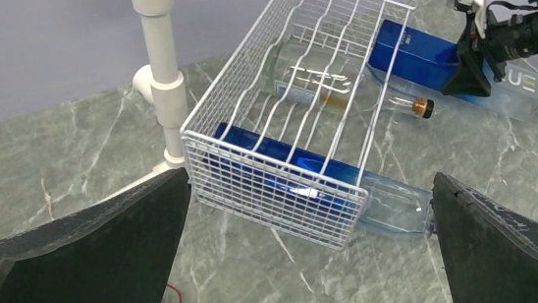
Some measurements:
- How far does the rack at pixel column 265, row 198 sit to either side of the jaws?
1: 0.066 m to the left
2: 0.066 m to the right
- 1
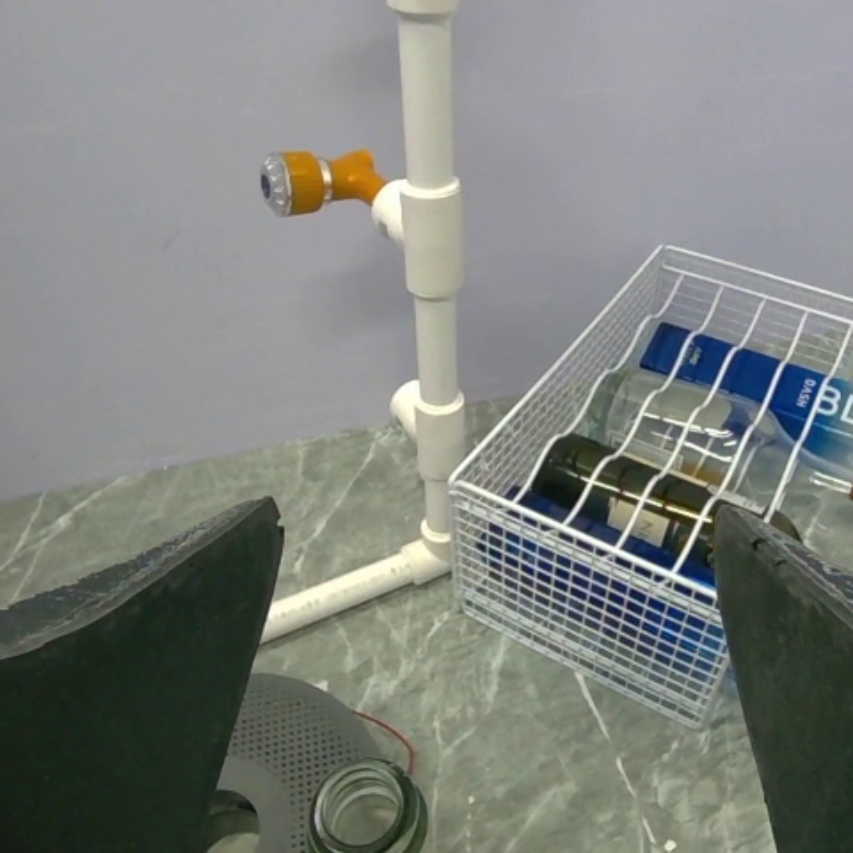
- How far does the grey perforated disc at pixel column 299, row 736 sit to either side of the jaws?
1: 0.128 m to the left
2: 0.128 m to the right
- 1
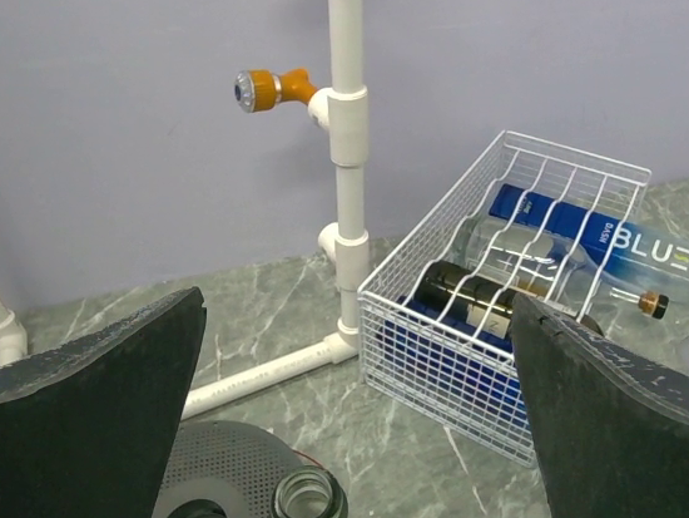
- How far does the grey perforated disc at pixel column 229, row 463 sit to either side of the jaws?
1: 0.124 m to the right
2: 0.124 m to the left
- 2
